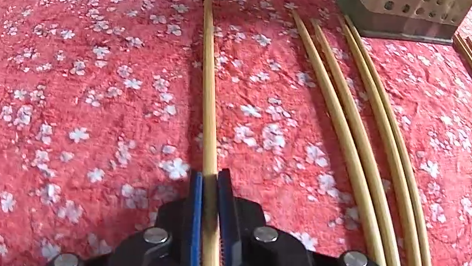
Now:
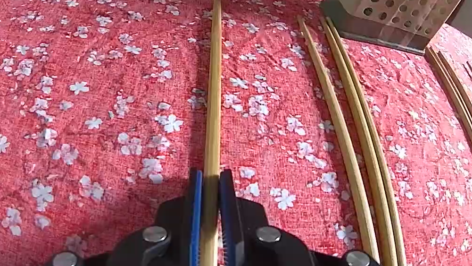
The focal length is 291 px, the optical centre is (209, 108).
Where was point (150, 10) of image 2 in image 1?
[149, 33]
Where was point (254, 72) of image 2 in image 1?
[267, 95]
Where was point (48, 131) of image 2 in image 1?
[51, 187]
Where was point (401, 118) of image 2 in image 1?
[433, 127]
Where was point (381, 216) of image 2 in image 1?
[409, 245]
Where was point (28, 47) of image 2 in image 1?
[26, 91]
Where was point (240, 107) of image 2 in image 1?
[253, 141]
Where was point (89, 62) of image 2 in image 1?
[88, 103]
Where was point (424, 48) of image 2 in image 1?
[451, 37]
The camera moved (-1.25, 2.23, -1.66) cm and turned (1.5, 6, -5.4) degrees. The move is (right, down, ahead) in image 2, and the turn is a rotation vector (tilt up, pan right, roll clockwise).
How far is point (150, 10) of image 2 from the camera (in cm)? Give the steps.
In image 1: (149, 33)
Lens distortion: too large to triangulate
Depth ≈ 20.9 cm
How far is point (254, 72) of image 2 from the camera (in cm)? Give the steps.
In image 1: (267, 95)
Lens distortion: small
Corrected for the turn = (267, 95) rotated by (-1.5, -6, 5.4) degrees = (236, 107)
Parallax in y = 107 − 72 = 35 px
Pixels from centre = 107 − 108 = -1 px
Depth = (focal length × move down − pixels from centre × move ahead) ÷ parallax = (291 × 2.23 − (-1) × (-1.66)) ÷ 35 = (648.93 − 1.66) ÷ 35 = 647.27 ÷ 35 = 18.5 cm
